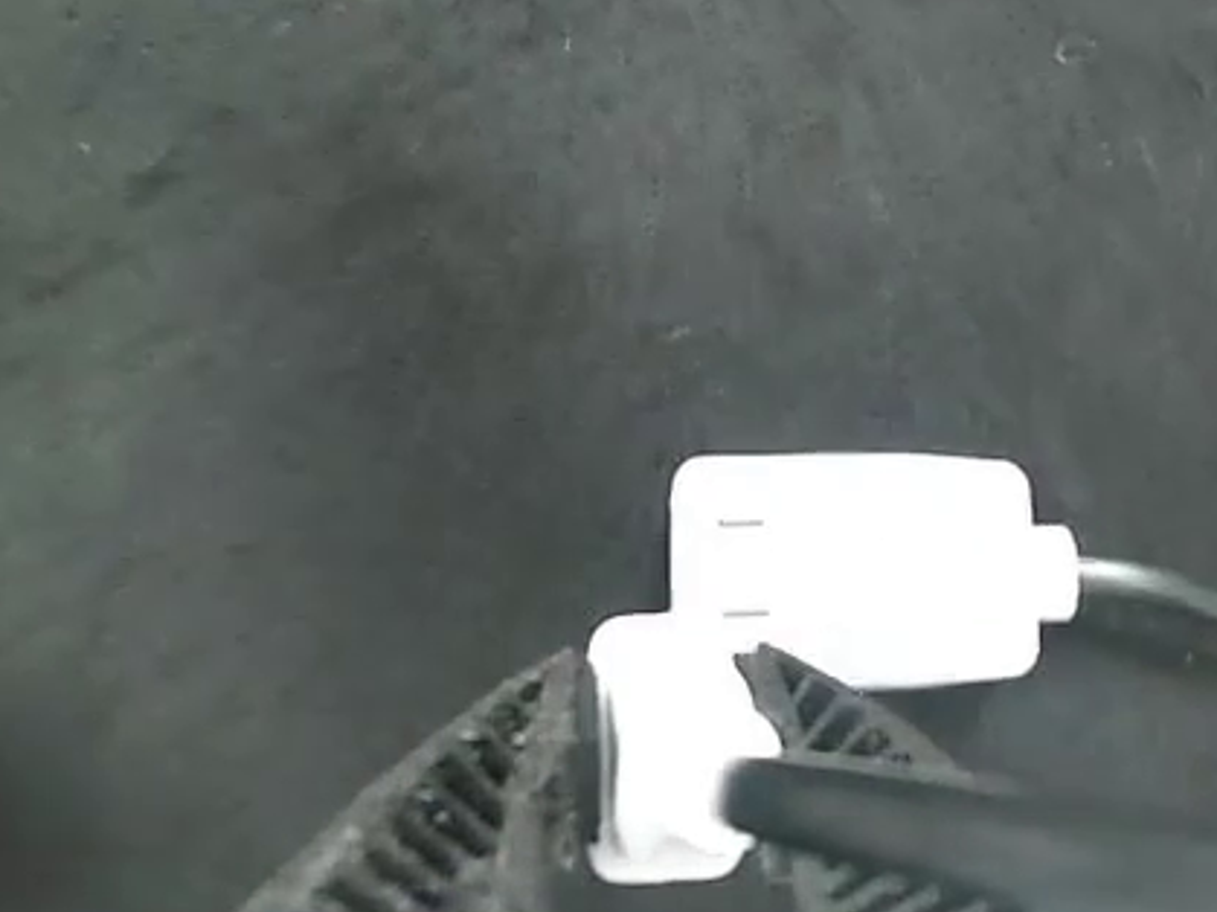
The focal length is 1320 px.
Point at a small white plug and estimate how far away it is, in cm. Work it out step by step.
Location: (675, 704)
Edges: (682, 616), (686, 877)
Size in the image = √((686 - 682)² + (877 - 616)²) = 261 px
True size ≈ 2.5 cm
Depth = focal length · true size / size in the image = 1320 · 2.5 / 261 = 12.6 cm
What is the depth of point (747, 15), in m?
0.199
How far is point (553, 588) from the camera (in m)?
0.186
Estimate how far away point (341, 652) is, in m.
0.182
